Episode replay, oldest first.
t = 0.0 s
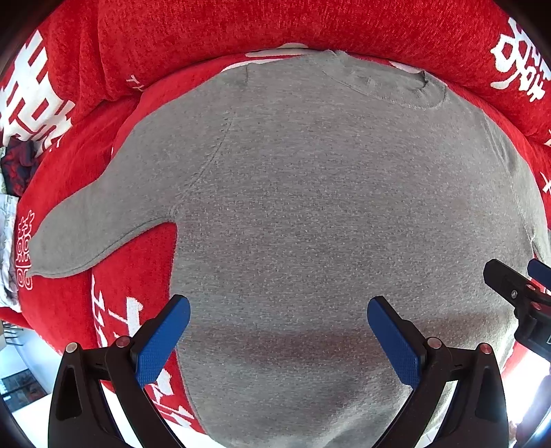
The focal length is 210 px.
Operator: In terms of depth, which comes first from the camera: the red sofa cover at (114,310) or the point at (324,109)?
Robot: the point at (324,109)
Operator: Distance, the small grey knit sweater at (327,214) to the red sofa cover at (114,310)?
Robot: 268 millimeters
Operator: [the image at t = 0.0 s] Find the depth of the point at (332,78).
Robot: 173 millimeters
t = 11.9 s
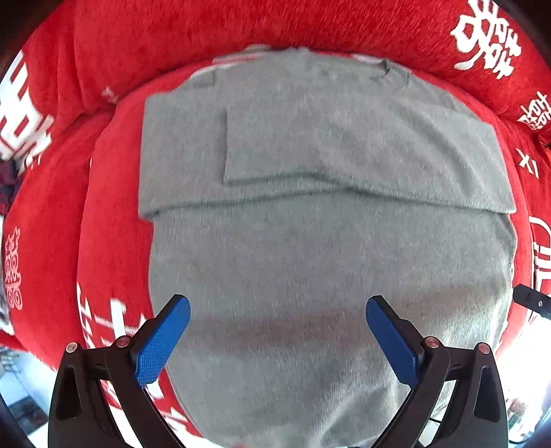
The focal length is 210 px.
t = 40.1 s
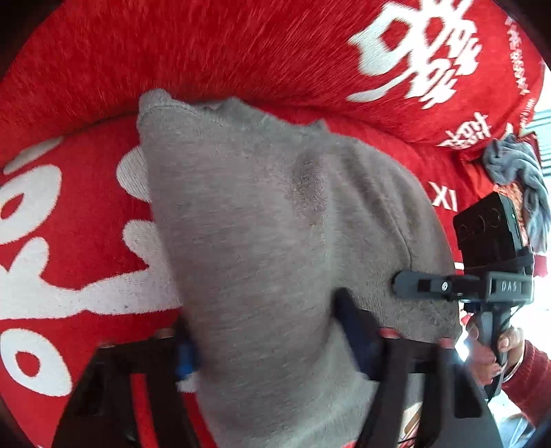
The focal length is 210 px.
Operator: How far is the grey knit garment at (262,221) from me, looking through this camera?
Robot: 96 millimeters
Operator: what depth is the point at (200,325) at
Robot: 83 millimeters
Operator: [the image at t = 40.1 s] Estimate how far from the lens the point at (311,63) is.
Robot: 105 millimeters
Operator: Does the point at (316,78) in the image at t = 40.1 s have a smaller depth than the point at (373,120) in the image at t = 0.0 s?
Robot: yes
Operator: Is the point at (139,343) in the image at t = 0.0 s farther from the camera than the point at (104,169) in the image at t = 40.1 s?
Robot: no
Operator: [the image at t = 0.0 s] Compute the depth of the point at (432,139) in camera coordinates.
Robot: 147 millimeters
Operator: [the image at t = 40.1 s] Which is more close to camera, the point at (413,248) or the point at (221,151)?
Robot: the point at (221,151)
